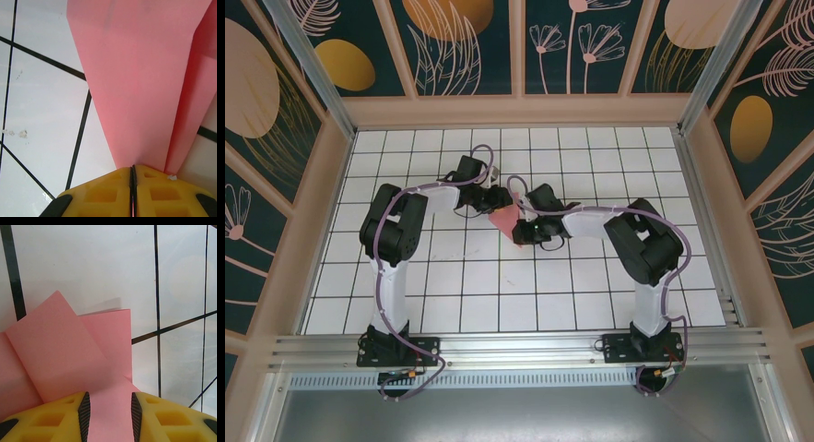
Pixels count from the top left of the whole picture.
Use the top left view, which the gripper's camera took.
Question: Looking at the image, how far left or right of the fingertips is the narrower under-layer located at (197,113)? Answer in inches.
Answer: right 1

